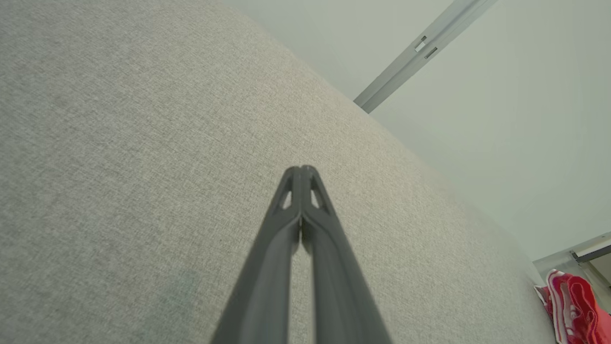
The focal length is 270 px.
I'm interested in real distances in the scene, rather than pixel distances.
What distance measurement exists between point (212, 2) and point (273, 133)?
23.2cm

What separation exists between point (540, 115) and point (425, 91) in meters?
0.322

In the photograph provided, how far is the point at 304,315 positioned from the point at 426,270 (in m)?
0.163

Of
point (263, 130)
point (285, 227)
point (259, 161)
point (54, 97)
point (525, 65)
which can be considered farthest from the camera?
point (525, 65)

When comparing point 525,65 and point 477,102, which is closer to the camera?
point 525,65

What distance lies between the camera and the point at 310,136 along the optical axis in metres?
0.287

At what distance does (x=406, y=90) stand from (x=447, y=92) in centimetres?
10.9

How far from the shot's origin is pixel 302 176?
0.096 m

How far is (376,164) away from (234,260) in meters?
0.231

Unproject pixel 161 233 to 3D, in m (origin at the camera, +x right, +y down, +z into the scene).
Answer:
(-0.082, 0.035, 0.149)

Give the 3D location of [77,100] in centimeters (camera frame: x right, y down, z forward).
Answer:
(-14.2, -4.5, 15.3)

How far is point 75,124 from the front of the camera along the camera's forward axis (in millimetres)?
146

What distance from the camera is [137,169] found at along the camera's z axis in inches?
6.16

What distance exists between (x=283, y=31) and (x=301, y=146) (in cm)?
54.0

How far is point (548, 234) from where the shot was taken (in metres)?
1.013

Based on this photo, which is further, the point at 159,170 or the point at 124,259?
the point at 159,170

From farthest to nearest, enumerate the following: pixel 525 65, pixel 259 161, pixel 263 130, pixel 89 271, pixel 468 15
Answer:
pixel 525 65 > pixel 468 15 > pixel 263 130 > pixel 259 161 > pixel 89 271

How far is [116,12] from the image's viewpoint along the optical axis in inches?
8.40

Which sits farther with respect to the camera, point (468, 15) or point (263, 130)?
point (468, 15)

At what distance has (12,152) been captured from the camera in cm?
12.1

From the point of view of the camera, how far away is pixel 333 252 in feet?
0.229

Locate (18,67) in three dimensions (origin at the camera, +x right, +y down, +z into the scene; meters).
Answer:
(-0.172, -0.062, 0.140)

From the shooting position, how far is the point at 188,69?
227 mm
